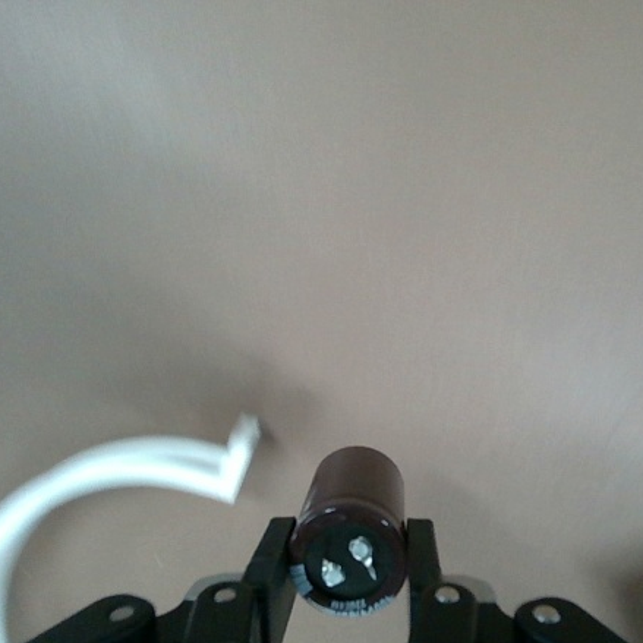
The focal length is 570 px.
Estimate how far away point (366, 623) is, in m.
0.254
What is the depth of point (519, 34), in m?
0.227
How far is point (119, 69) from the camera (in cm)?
22.2
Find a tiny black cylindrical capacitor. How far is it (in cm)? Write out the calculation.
Position in the image: (346, 542)
Edge pixels: (295, 531), (403, 531)
Span in the image = 403 - 295 = 108 px
True span ≈ 2.7 cm
Depth = focal length * true span / span in the image = 570 * 2.7 / 108 = 14.2 cm
